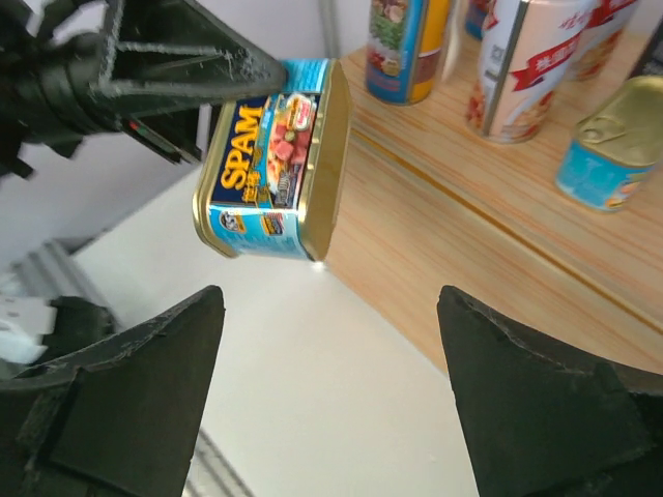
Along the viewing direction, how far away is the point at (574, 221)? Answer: approx. 28.0cm
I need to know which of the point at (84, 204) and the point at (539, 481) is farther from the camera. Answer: the point at (84, 204)
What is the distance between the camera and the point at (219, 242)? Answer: approx. 18.5cm
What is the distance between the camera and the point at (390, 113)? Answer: approx. 36.4cm
